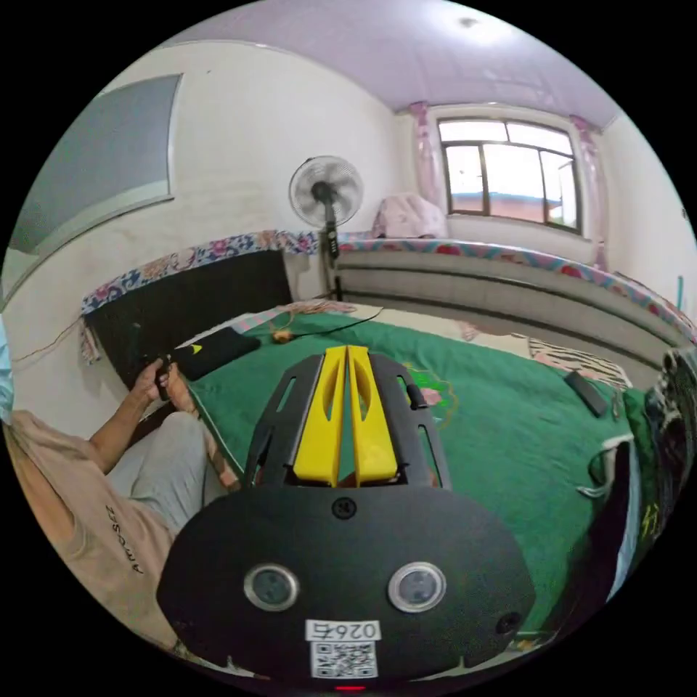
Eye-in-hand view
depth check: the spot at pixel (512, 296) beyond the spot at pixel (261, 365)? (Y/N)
Y
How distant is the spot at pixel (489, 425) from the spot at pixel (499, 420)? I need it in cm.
3.9 centimetres
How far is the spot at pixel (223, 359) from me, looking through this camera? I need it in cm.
81.7 centimetres
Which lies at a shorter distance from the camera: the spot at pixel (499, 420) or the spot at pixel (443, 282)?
The spot at pixel (499, 420)
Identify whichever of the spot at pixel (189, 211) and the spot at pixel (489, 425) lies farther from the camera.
The spot at pixel (189, 211)
